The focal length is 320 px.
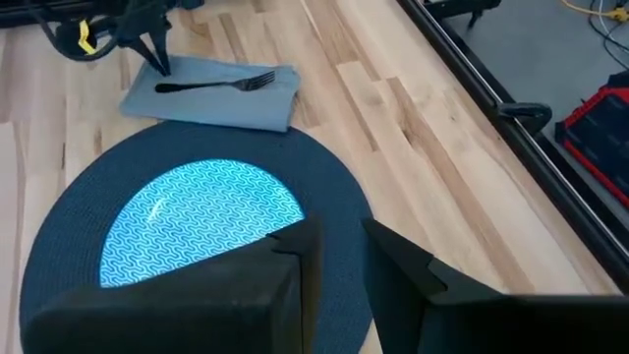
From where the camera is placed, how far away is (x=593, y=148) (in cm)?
140.1

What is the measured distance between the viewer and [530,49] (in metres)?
1.847

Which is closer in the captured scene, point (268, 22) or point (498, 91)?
point (268, 22)

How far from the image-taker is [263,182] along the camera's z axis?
38.2 centimetres

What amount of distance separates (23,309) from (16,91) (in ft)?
1.046

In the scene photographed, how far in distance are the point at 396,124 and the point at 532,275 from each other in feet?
0.835

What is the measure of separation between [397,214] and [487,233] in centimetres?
11.4

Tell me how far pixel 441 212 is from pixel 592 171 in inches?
59.33

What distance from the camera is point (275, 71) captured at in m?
0.498

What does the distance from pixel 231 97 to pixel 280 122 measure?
0.276 feet

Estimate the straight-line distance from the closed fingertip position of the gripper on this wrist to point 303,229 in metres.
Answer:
0.021

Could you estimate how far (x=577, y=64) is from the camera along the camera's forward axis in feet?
5.955

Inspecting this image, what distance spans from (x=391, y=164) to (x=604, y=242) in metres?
0.268

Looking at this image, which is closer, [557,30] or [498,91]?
[498,91]

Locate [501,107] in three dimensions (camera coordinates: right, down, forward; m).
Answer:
(0.277, -0.103, 0.466)

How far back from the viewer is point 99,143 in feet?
1.375

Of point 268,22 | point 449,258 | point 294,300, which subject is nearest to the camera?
point 294,300

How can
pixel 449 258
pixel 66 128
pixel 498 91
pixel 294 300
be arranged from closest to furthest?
pixel 294 300, pixel 449 258, pixel 66 128, pixel 498 91

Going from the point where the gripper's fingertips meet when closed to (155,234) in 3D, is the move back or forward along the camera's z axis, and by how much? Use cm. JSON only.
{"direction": "forward", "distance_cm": 23.3}

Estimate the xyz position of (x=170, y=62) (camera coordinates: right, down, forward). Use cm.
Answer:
(-22.0, -18.0, 49.5)

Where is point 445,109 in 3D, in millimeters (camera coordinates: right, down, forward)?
(205, -105, 491)

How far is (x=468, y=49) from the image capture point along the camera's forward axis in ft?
5.937

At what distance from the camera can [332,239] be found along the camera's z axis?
371 millimetres

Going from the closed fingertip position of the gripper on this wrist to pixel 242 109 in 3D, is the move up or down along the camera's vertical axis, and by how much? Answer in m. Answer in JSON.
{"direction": "up", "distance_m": 0.115}

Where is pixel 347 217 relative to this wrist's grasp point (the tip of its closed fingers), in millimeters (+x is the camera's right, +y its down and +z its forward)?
(31, 29, 277)

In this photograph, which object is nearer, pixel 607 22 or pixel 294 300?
pixel 294 300

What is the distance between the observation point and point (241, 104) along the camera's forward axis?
0.457 meters
